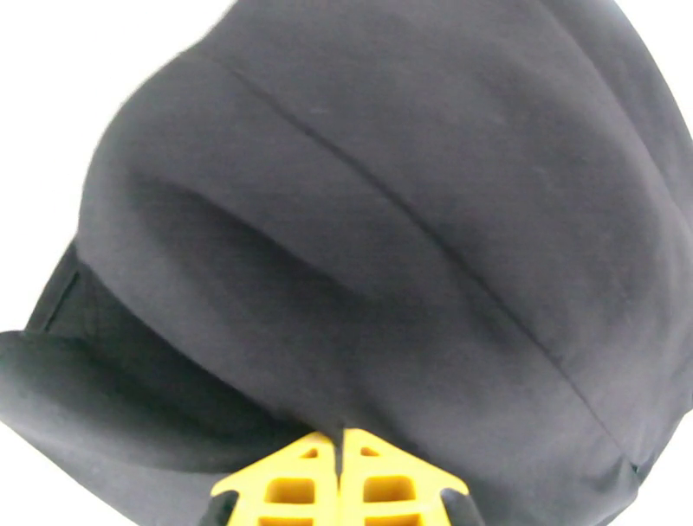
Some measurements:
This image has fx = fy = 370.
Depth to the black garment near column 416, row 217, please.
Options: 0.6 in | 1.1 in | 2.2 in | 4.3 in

4.3 in

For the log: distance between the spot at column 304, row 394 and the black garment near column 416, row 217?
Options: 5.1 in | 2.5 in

2.5 in

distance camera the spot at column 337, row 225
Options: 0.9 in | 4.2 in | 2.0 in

4.2 in

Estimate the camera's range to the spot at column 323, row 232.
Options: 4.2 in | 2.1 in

4.2 in

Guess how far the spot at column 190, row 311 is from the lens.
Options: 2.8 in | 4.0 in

4.0 in

